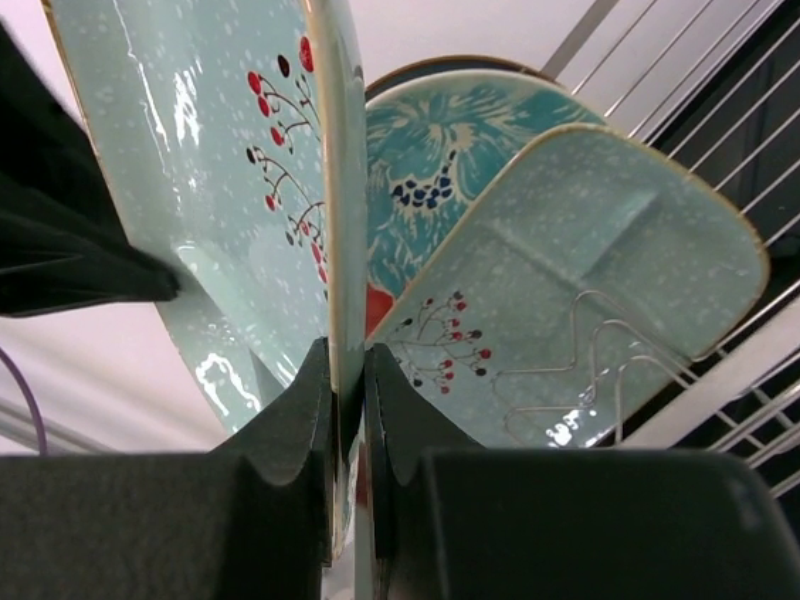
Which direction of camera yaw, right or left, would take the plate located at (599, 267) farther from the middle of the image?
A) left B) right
A)
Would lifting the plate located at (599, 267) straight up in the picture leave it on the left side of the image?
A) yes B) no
B)
